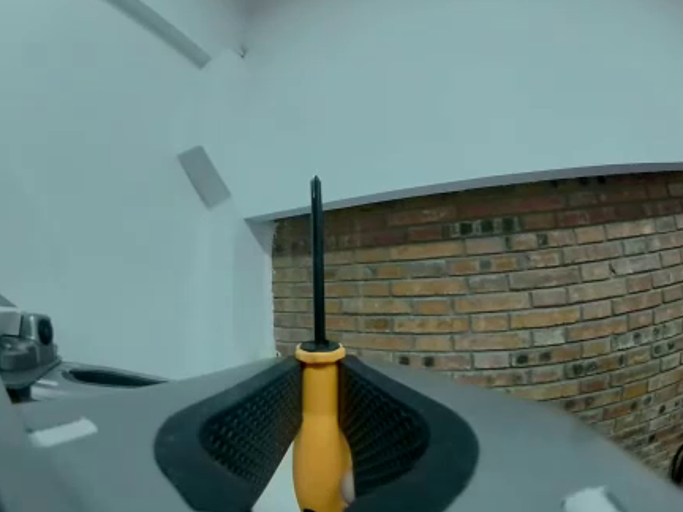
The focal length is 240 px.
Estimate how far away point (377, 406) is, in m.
0.07
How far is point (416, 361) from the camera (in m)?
0.68
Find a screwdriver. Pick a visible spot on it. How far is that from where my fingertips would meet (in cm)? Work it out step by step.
Where the fingertips would meet: at (308, 352), depth ≈ 10.7 cm
Screwdriver: at (320, 451), depth ≈ 9.0 cm
Ahead = object depth − fingertip depth = 9.0 − 10.7 = -1.7 cm
Right of the fingertips ≈ 0.5 cm
Down from the fingertips ≈ 4.6 cm
Straight-line distance = √(ahead² + right² + down²) = √((-1.7)² + 0.5² + 4.6²) = 4.9 cm
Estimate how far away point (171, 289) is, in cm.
68.4
